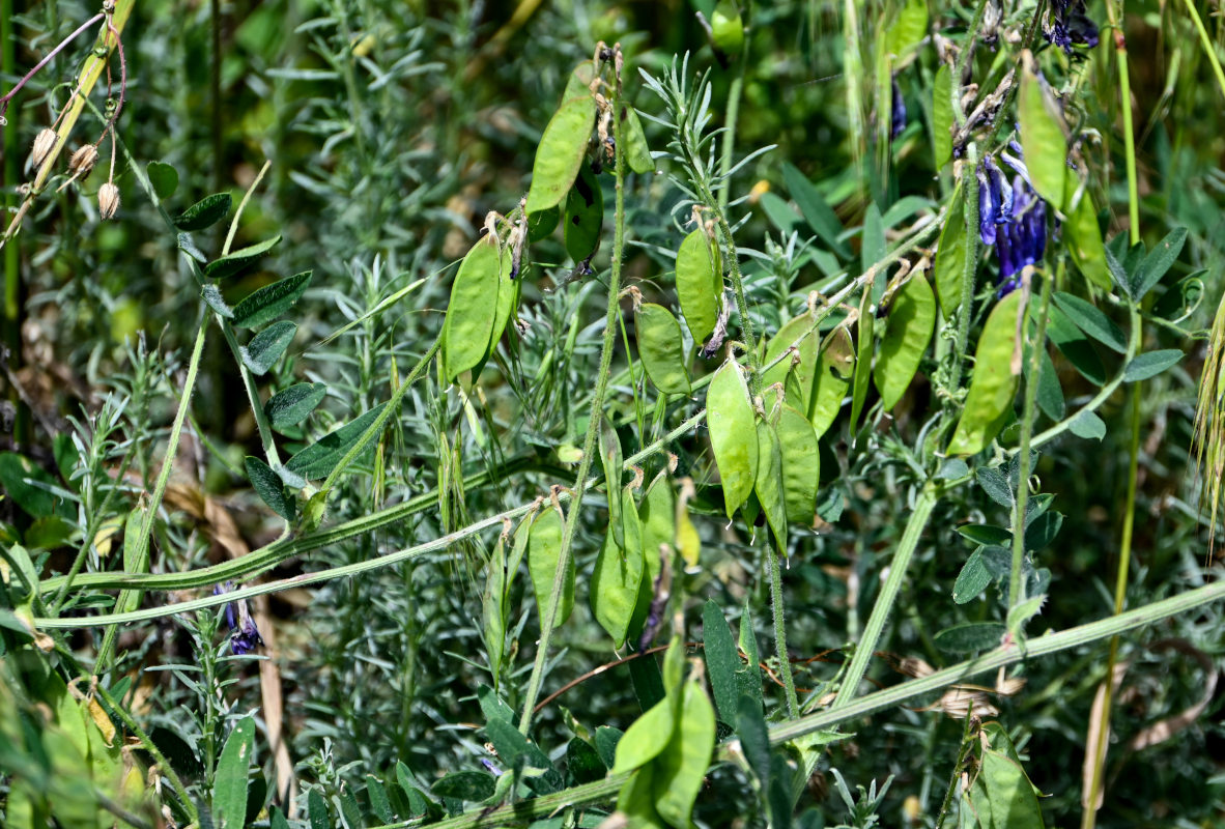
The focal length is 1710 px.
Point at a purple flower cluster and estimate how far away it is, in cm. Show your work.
Location: (1010, 218)
Edges: (1001, 153), (1016, 288)
Size in the image = sqrt((1016 - 1001)**2 + (288 - 153)**2) = 136 px
Physical size ~ 2.9 cm
Distance from the camera = focal length * physical size / size in the image = 1710 * 2.9 / 136 = 36.5 cm
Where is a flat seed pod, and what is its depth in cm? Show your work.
Location: (990, 381)
Edges: (970, 453), (1014, 291)
Size in the image = sqrt((1014 - 970)**2 + (453 - 291)**2) = 168 px
Physical size ~ 2.9 cm
Distance from the camera = focal length * physical size / size in the image = 1710 * 2.9 / 168 = 29.5 cm
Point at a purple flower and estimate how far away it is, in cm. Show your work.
Location: (239, 624)
Edges: (224, 584), (250, 652)
Size in the image = sqrt((250 - 224)**2 + (652 - 584)**2) = 73 px
Physical size ~ 1.5 cm
Distance from the camera = focal length * physical size / size in the image = 1710 * 1.5 / 73 = 35.1 cm
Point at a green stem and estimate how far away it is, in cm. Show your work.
Location: (593, 419)
Edges: (524, 733), (618, 72)
Size in the image = sqrt((618 - 524)**2 + (733 - 72)**2) = 668 px
Physical size ~ 11.7 cm
Distance from the camera = focal length * physical size / size in the image = 1710 * 11.7 / 668 = 30.0 cm
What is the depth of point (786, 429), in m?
0.309
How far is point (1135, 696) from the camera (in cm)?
47.4
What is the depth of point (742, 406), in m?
0.301
